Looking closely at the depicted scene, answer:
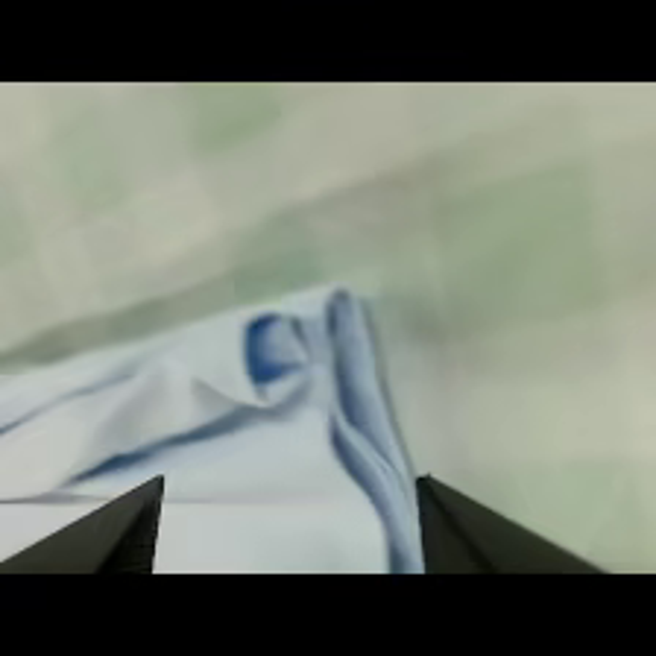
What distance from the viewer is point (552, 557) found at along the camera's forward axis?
139 mm

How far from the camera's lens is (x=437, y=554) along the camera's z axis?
17.8cm

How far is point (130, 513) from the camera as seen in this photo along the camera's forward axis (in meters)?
0.164

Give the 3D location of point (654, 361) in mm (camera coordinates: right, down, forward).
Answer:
(92, -1, 169)

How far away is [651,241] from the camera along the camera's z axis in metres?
0.159

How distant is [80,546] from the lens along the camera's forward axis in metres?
0.143

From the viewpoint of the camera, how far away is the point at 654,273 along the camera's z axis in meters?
0.161

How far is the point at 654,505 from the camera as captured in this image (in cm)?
18.1

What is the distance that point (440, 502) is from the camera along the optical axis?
17.5 cm

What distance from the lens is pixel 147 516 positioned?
0.577ft
